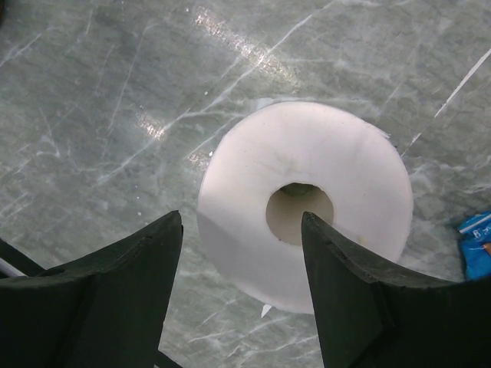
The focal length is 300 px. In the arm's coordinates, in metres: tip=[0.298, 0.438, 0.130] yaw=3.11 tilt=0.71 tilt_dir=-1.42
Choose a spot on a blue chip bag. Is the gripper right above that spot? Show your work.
Blue chip bag: pixel (476, 228)
Spot straight below the gripper: (242, 216)
Error right in the image ≈ 0.152 m
Error up in the image ≈ -0.024 m
Image right, in the arm's axes = (cos(yaw), sin(yaw)) = (cos(3.11), sin(3.11)) = (-1.000, 0.032)
Image up, in the arm's axes = (-sin(yaw), cos(yaw)) = (-0.032, -1.000)
Move = error right × image right + error up × image up = 0.152 × (-1.000, 0.032) + (-0.024) × (-0.032, -1.000) = (-0.151, 0.029) m
New position = tip + move = (0.298, 0.438) + (-0.151, 0.029) = (0.147, 0.467) m
Distance to move = √((-0.151)² + 0.029²) = 0.154 m
Lined up (within 0.02 m)? 0.154 ≥ 0.02, so no
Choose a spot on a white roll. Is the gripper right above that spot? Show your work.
White roll: pixel (316, 145)
Spot straight below the gripper: (242, 216)
Error right in the image ≈ 0.035 m
Error up in the image ≈ 0.036 m
Image right, in the arm's axes = (cos(yaw), sin(yaw)) = (cos(3.11), sin(3.11)) = (-1.000, 0.032)
Image up, in the arm's axes = (-sin(yaw), cos(yaw)) = (-0.032, -1.000)
Move = error right × image right + error up × image up = 0.035 × (-1.000, 0.032) + 0.036 × (-0.032, -1.000) = (-0.036, -0.035) m
New position = tip + move = (0.298, 0.438) + (-0.036, -0.035) = (0.262, 0.403) m
Distance to move = √((-0.036)² + (-0.035)²) = 0.050 m
Lined up (within 0.02 m)? 0.050 ≥ 0.02, so no
